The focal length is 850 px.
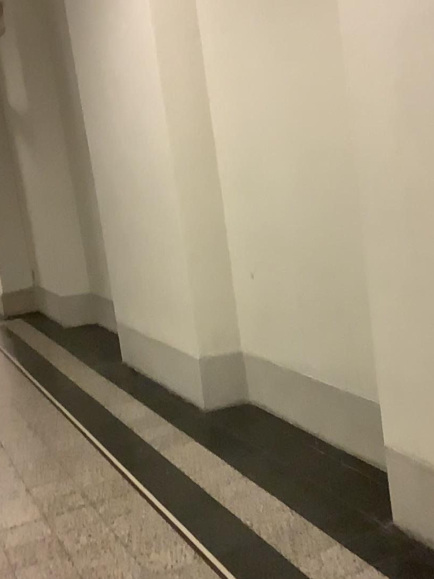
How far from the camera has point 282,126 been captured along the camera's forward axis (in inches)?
151

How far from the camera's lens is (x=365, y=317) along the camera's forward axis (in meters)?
3.41

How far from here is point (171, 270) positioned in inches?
188

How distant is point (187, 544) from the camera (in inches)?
123

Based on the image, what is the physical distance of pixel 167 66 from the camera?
454 cm

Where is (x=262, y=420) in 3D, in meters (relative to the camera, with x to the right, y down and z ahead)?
(0.24, 0.69, 4.47)

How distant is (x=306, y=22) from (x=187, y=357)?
2.05m

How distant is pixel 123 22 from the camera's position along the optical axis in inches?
186

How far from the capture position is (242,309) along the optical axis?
464 cm

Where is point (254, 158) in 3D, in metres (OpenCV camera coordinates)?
(0.19, -0.65, 4.18)

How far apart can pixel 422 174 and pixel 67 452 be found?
257 cm

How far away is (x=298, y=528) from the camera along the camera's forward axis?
3133 millimetres

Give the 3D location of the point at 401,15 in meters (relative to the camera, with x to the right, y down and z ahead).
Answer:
(0.55, -0.81, 2.48)

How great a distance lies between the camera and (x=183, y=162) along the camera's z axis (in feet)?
15.1
